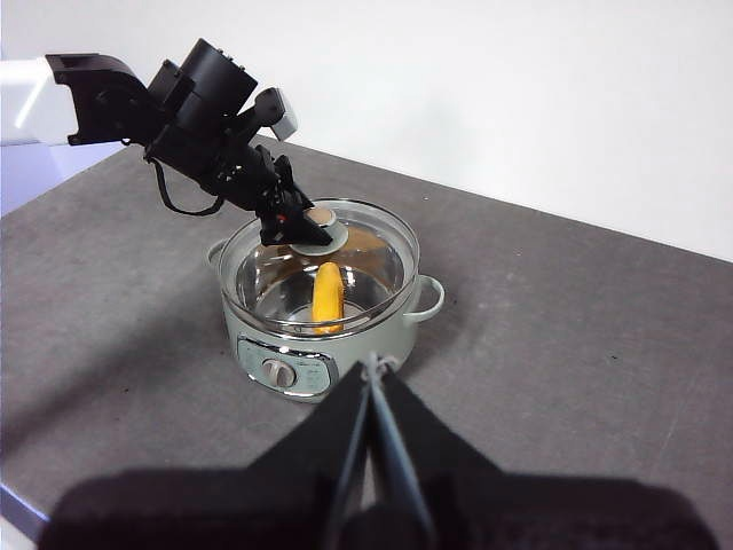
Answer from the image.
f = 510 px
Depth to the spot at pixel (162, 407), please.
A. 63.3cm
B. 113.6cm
A
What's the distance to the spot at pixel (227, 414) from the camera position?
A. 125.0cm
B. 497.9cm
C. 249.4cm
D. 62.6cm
D
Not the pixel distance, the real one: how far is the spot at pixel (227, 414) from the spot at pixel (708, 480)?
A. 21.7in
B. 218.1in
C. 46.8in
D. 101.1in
A
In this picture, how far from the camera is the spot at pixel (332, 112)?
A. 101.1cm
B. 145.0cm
A
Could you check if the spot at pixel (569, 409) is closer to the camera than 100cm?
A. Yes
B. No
A
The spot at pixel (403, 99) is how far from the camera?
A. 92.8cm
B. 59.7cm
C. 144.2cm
A
